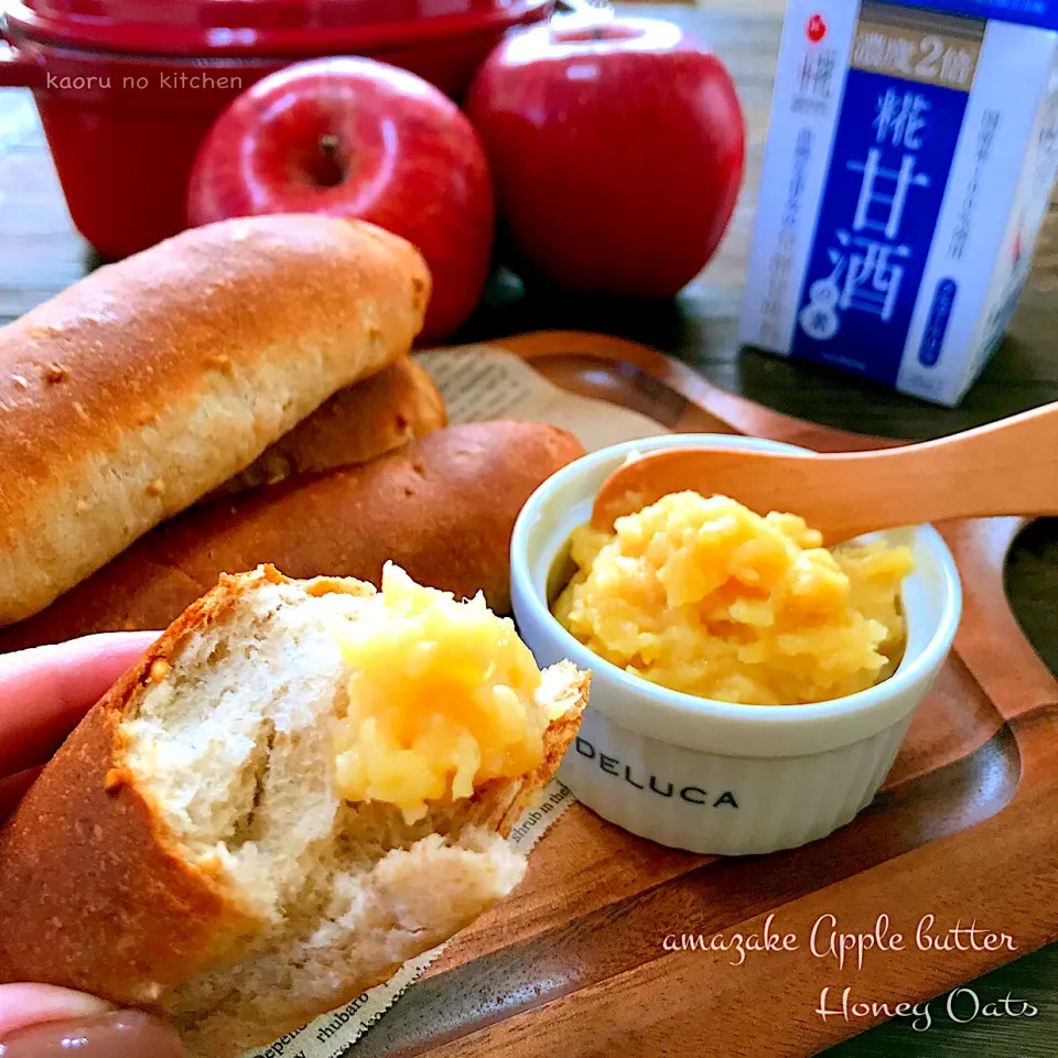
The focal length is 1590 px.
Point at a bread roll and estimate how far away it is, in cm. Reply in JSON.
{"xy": [349, 428], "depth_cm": 37.3}
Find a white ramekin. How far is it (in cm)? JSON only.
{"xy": [710, 738], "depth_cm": 30.7}
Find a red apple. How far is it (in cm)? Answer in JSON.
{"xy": [359, 168], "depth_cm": 43.4}
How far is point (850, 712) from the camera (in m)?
0.304
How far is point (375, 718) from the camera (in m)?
0.251
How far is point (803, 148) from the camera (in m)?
0.421
